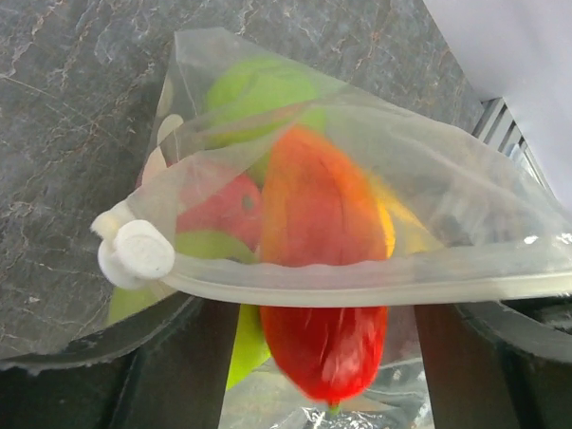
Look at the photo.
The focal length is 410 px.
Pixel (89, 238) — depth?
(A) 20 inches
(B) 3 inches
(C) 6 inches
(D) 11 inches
D
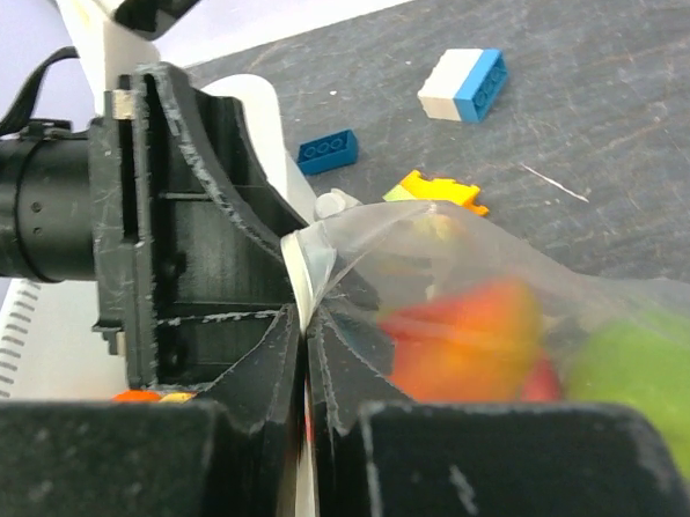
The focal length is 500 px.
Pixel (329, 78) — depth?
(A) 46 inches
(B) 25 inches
B
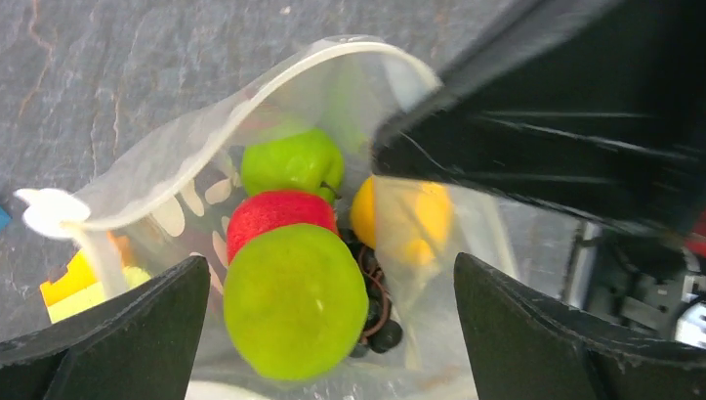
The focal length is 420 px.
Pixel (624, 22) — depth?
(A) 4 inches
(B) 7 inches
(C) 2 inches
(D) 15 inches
A
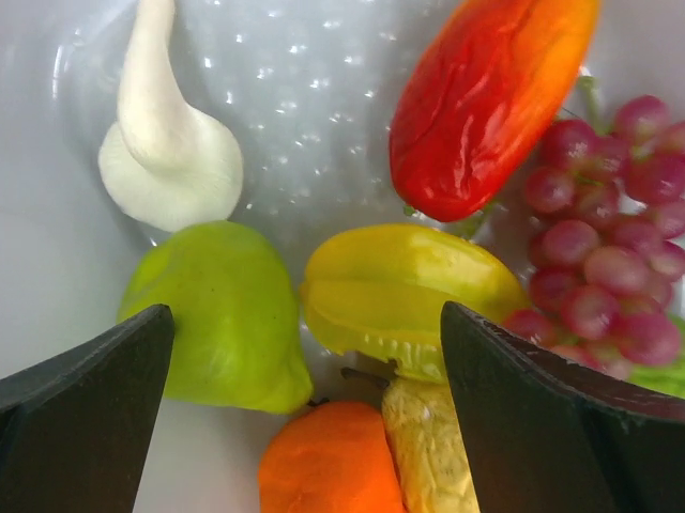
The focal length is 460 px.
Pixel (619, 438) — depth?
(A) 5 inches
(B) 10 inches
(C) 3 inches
C
